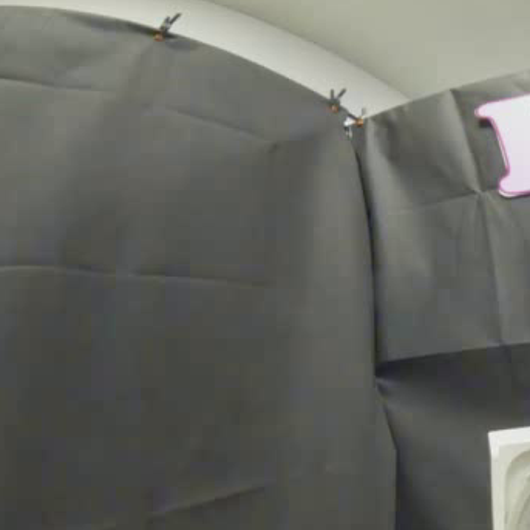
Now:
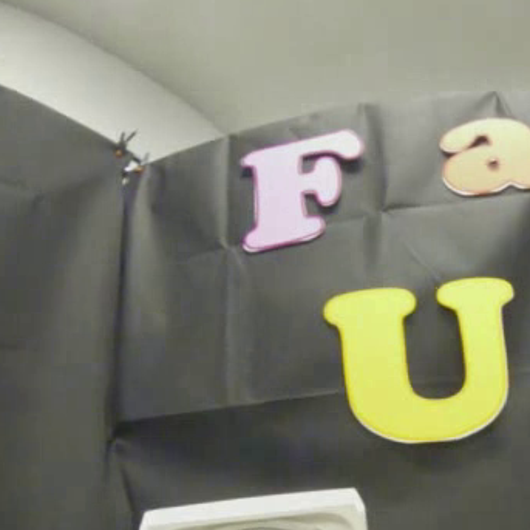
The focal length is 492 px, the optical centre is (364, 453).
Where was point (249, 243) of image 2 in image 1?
[504, 188]
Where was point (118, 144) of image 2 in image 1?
[330, 100]
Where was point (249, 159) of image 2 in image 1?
[483, 111]
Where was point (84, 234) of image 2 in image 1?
[326, 179]
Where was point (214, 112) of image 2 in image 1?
[397, 81]
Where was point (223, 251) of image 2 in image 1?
[476, 195]
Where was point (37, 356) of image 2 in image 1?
[300, 293]
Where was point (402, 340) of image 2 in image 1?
out of view
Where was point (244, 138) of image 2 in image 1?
[468, 92]
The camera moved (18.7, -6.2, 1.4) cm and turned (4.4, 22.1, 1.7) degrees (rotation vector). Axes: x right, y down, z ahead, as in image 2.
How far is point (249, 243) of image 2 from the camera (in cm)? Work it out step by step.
Match in image 1: (504, 188)
Lens distortion: too large to triangulate
Depth by eye ≈ 103.1 cm
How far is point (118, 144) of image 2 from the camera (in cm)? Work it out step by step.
Match in image 1: (330, 100)
Lens distortion: too large to triangulate
Depth by eye ≈ 106.7 cm
